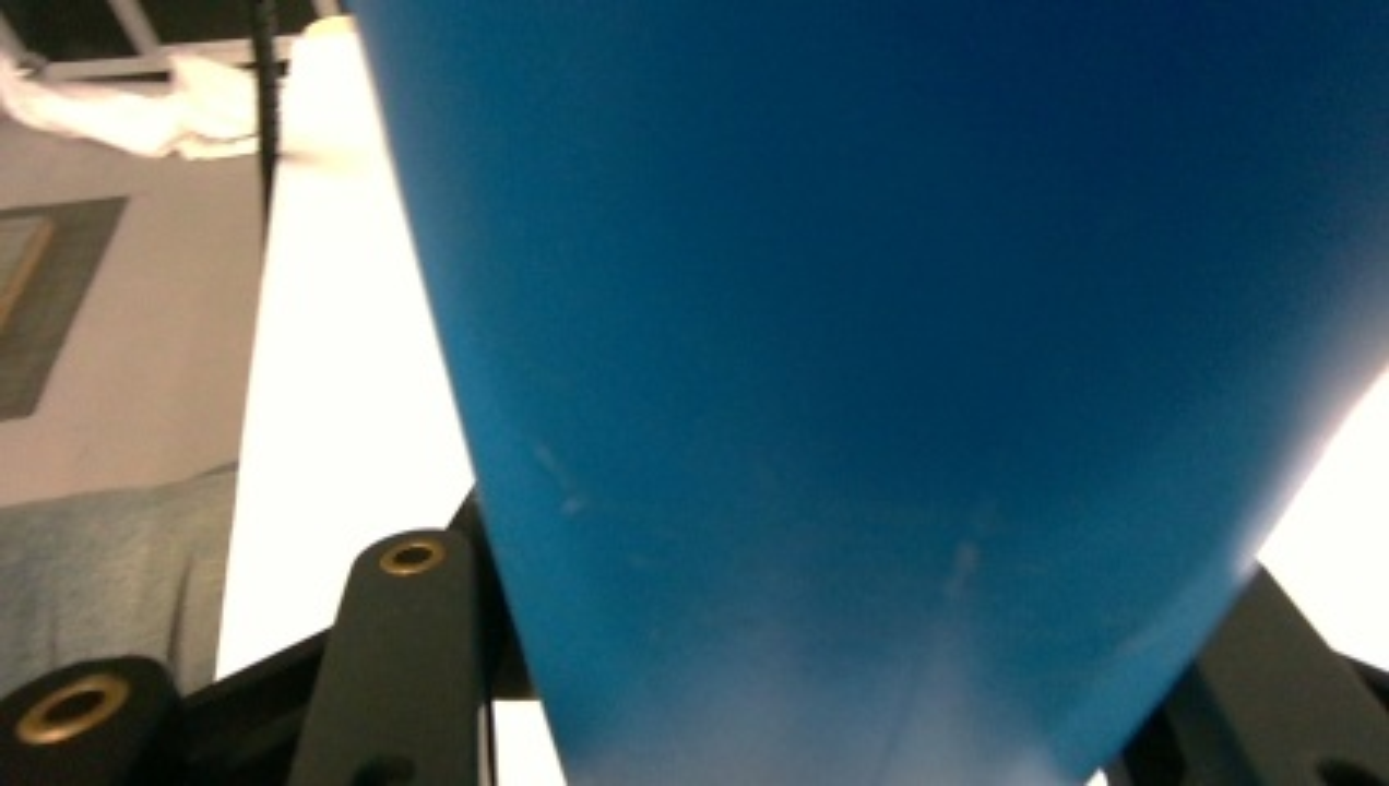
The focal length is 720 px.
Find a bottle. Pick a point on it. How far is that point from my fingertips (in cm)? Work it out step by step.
Where the fingertips would meet: pixel (749, 433), depth ≈ 11.2 cm
Bottle: pixel (886, 358), depth ≈ 4.2 cm
Ahead = object depth - fingertip depth = 4.2 - 11.2 = -7.0 cm
Right of the fingertips ≈ 0.2 cm
Down from the fingertips ≈ -0.9 cm
Distance = sqrt(ahead^2 + right^2 + down^2) = sqrt((-7.0)^2 + 0.2^2 + (-0.9)^2) = 7.1 cm
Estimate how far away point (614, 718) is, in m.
0.072
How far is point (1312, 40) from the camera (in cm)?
3.2
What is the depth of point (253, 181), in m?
1.516
